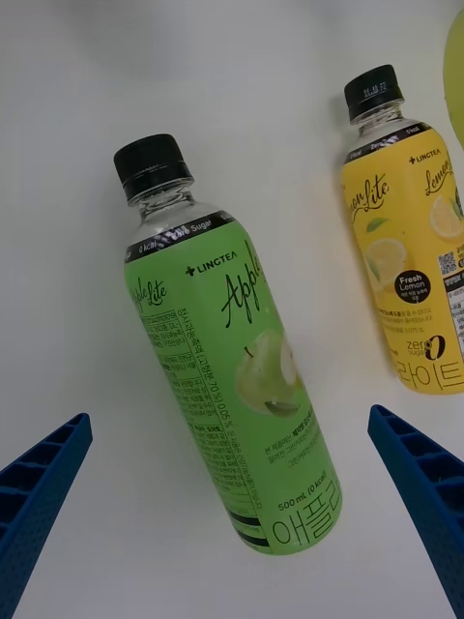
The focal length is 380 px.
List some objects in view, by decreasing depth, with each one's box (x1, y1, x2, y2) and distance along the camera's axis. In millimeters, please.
yellow bottle: [342, 65, 464, 394], 216 mm
green bottle: [114, 134, 341, 555], 154 mm

